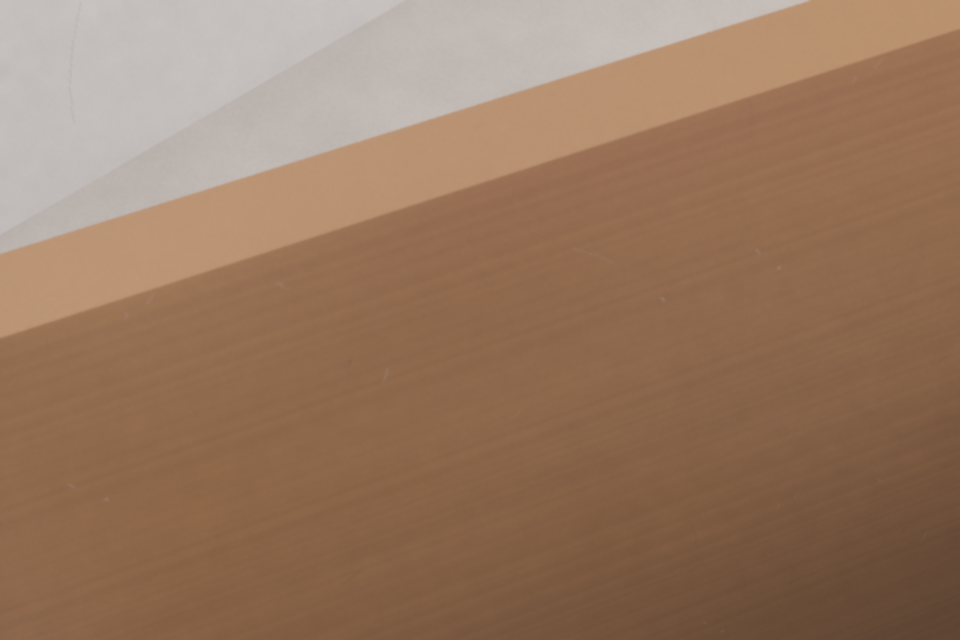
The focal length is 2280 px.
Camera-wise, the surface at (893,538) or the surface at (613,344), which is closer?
surface at (613,344)

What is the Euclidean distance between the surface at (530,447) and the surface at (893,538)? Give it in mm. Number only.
105

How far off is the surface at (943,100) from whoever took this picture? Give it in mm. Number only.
331

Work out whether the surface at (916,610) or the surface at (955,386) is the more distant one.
surface at (916,610)

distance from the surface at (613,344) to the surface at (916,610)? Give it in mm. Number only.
144

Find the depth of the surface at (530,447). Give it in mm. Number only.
354

